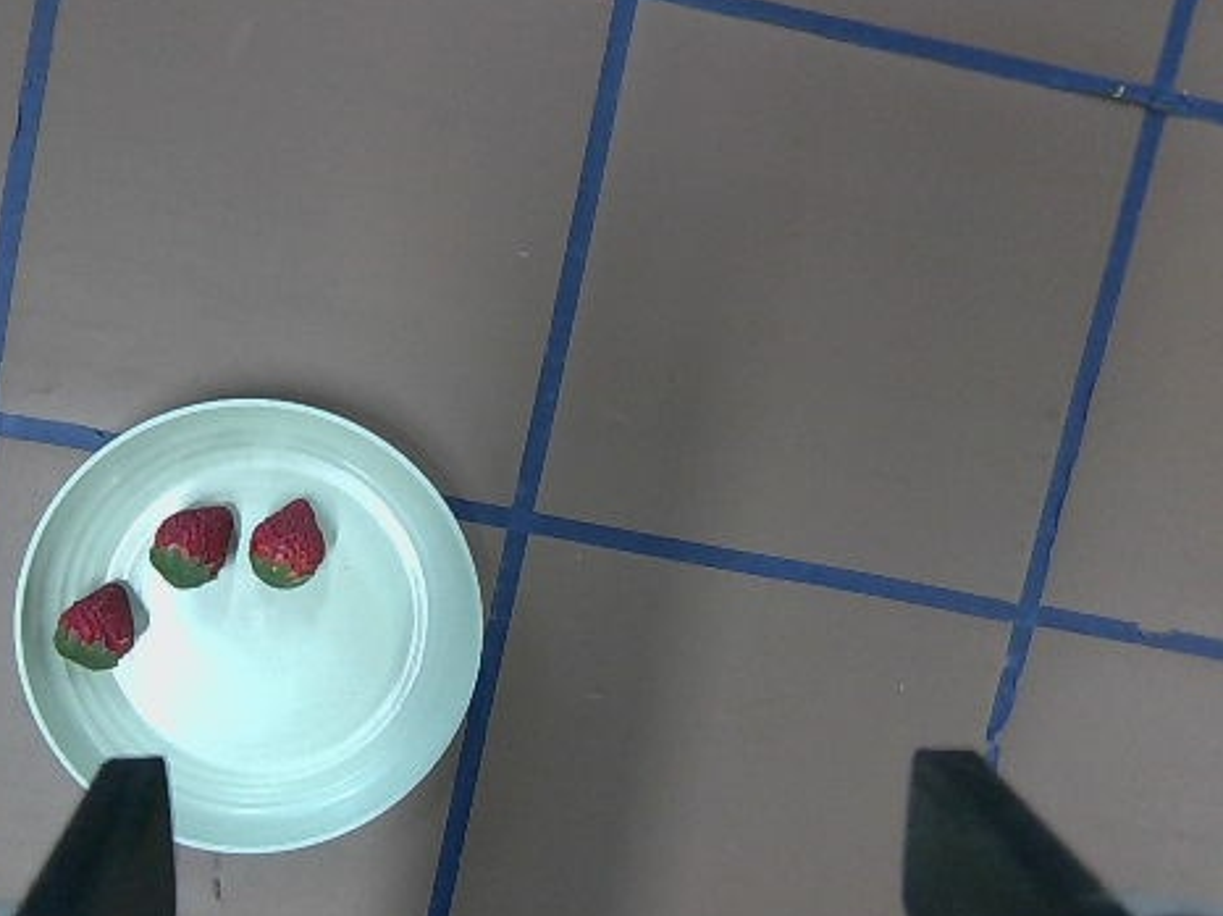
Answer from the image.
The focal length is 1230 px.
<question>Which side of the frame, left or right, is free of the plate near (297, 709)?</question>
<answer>right</answer>
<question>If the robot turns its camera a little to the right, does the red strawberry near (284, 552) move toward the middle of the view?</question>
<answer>no</answer>
